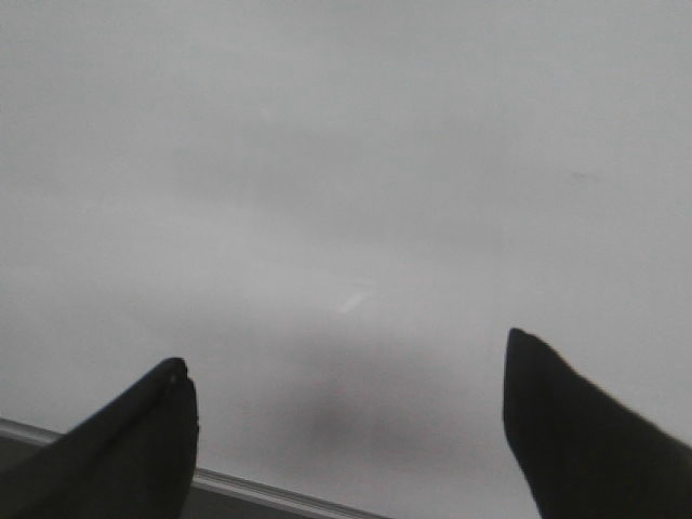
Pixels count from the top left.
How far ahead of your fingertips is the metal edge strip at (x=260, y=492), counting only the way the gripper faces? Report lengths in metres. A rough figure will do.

0.18 m

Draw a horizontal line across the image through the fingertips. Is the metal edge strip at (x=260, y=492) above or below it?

below

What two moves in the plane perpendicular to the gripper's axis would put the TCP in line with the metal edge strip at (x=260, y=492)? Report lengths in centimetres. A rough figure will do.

6 cm left; 20 cm down

